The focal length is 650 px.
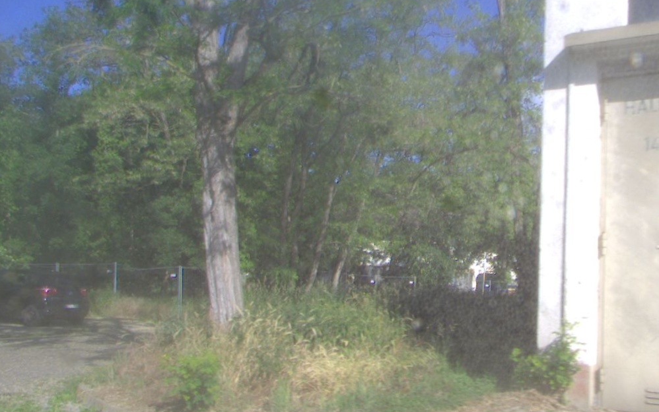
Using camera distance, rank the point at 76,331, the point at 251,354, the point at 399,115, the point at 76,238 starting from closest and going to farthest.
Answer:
the point at 251,354 → the point at 399,115 → the point at 76,331 → the point at 76,238

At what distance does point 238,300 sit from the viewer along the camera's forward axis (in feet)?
30.9

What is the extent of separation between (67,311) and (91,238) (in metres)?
26.3

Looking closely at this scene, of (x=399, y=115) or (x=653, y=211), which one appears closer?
(x=653, y=211)

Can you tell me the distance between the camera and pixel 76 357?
1290 centimetres

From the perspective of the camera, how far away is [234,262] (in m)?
9.39

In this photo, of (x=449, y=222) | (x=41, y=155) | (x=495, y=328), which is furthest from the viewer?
(x=41, y=155)

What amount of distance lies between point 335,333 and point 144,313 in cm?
1837

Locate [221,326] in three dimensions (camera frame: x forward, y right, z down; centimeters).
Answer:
(929, -151, 165)

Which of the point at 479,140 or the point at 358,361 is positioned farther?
the point at 479,140

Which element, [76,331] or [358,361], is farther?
[76,331]

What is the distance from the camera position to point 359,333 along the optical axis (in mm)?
8592

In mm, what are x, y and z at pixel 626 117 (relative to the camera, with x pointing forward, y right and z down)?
(6870, 3240, -933)

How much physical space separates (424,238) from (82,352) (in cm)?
2940

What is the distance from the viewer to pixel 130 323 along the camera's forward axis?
71.6 ft

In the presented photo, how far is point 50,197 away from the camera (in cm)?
4046

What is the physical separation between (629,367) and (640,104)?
2734 mm

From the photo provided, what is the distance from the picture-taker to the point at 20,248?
4219cm

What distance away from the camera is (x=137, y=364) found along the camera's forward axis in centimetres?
913

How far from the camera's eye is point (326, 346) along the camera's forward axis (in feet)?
27.9

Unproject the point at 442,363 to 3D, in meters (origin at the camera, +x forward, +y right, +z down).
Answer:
(8.31, 1.50, 1.99)

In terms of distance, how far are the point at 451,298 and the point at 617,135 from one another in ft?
15.6

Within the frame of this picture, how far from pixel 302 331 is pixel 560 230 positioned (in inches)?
134
